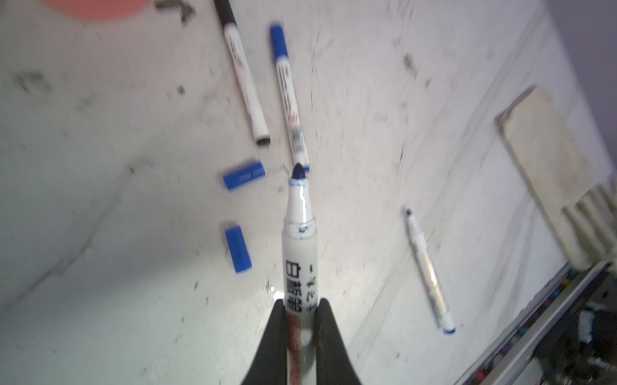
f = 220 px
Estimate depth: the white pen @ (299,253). 3.1 in, roughly.
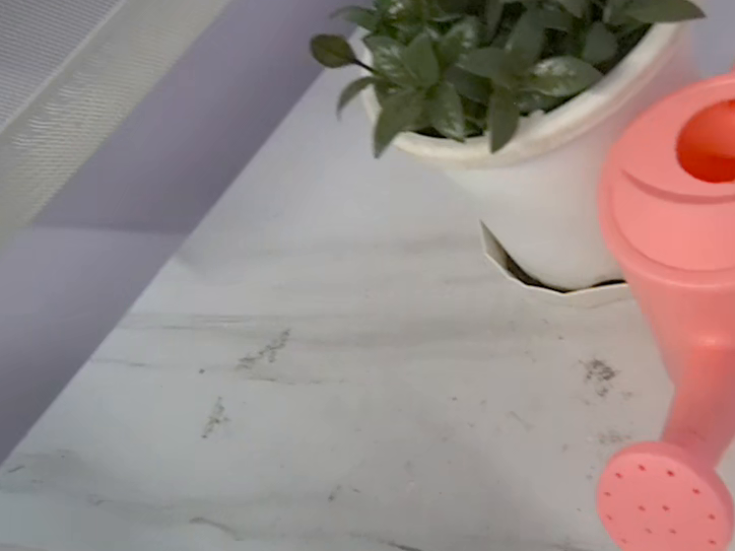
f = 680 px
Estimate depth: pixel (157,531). 18.8 in, roughly.
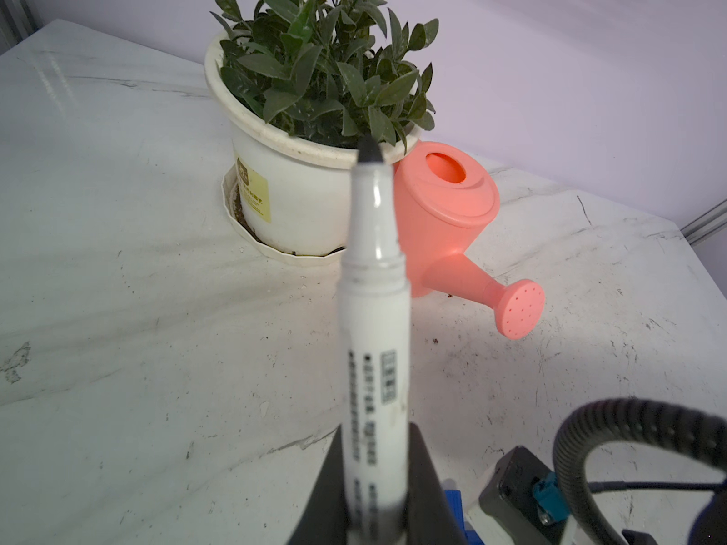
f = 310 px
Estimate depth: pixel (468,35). 15.7 in, roughly.
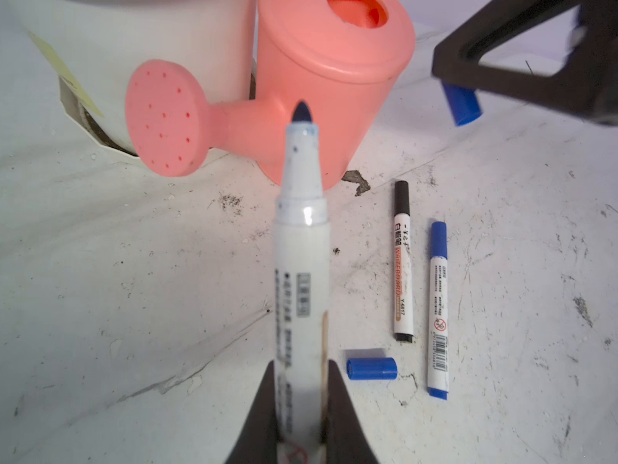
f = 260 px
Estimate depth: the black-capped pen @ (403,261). 8.8 in, roughly.
